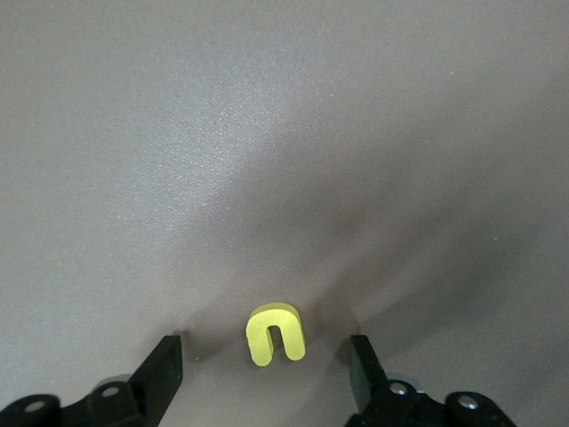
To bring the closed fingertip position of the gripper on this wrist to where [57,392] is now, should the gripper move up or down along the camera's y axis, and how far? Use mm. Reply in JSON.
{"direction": "down", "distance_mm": 19}

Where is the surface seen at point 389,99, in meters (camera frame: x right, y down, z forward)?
(0.041, -0.047, 0.137)

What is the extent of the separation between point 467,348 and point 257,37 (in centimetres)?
15.8

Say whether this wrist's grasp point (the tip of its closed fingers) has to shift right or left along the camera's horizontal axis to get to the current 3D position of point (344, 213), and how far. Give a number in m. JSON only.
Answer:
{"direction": "right", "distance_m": 0.034}

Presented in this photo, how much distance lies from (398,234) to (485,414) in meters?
0.069

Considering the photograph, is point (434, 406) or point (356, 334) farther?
point (356, 334)

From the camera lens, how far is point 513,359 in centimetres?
15.0

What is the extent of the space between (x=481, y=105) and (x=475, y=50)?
0.070 feet

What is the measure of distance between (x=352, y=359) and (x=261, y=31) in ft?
0.455

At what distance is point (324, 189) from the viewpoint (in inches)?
5.62

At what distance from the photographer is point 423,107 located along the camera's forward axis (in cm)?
13.7

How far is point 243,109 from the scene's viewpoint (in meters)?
0.140

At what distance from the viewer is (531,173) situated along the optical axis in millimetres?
139

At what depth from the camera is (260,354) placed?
0.145 m

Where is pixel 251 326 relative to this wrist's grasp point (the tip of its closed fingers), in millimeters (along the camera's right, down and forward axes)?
(-5, -17, -20)

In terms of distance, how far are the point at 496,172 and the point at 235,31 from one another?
120 mm

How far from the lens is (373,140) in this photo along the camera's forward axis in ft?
0.458

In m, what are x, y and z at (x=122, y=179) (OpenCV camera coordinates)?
(-0.070, -0.016, 0.145)

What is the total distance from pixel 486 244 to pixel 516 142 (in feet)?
0.140

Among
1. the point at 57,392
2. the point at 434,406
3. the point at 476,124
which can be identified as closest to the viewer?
the point at 434,406

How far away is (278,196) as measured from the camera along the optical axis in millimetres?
144

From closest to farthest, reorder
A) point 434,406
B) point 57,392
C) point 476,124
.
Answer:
point 434,406 → point 476,124 → point 57,392

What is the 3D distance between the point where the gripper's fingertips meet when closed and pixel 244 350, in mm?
15

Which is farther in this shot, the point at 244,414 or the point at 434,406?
the point at 244,414

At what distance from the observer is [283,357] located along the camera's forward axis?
0.153 meters

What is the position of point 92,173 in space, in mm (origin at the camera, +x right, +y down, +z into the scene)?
(-83, -18, 145)
